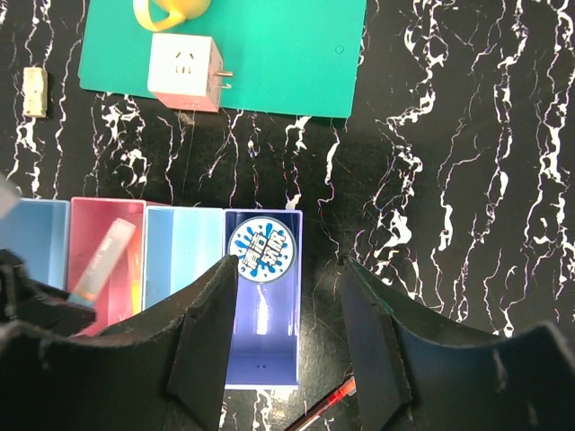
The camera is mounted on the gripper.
| camera range to the point at (480, 48) (centimeters) | 40.1 |
| camera range to the point at (259, 371) (centimeters) | 35.2 |
| camera range to the point at (519, 66) (centimeters) | 40.0 |
| camera range to the point at (187, 106) (centimeters) | 39.0 |
| camera range to the point at (520, 231) (centimeters) | 39.7 |
| camera range to the point at (340, 67) (centimeters) | 39.6 |
| estimated depth of the point at (213, 319) (centimeters) | 10.4 |
| the point at (480, 48) to the point at (520, 231) straight line (centimeters) | 21.5 |
